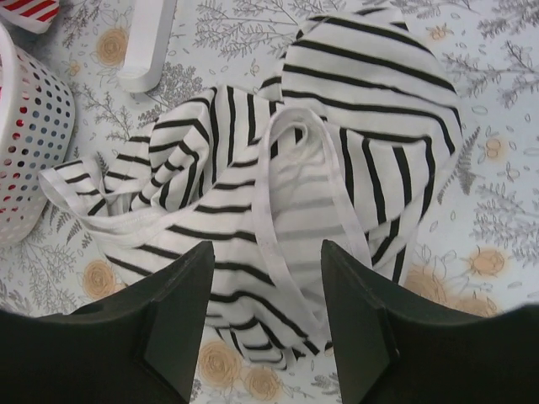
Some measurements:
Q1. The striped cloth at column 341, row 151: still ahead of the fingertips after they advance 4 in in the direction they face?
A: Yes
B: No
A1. B: No

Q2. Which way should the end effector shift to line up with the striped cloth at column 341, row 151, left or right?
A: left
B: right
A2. B: right

